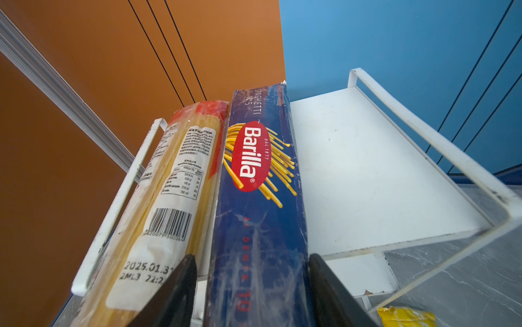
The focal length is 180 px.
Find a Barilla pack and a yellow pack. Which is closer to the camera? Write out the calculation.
Barilla pack: pixel (258, 292), depth ≈ 8.6 cm
Yellow pack: pixel (395, 317), depth ≈ 32.2 cm
Comparison: 8.6 < 32.2
Answer: Barilla pack
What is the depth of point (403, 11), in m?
0.283
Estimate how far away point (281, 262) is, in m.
0.093
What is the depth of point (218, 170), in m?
0.188
